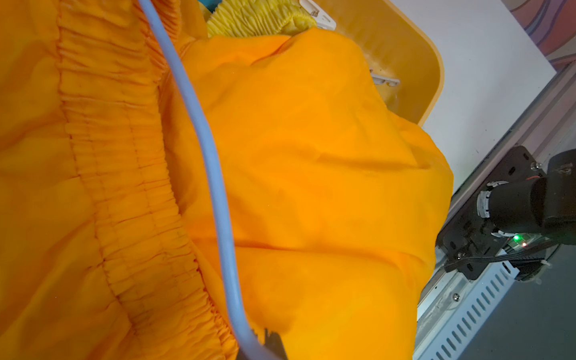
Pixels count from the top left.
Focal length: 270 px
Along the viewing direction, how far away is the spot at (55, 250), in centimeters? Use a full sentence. Relative to the camera, the spot at (55, 250) sits at a depth of 9.9 cm.
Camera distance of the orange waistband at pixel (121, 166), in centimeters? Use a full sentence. Seen from the camera, the orange waistband at pixel (121, 166) lies at a depth of 11.1 cm.
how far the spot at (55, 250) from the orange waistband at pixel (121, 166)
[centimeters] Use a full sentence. The estimated distance from the orange waistband at pixel (121, 166) to the spot at (55, 250) is 4.1 cm.
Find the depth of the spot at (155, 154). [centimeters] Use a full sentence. Measured from the camera, the spot at (155, 154) is 11.8 cm away.
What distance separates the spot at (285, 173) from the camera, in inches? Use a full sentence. Seen from the camera, the spot at (285, 173) lies at a depth of 5.9 in.
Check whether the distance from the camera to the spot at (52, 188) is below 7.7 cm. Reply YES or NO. NO
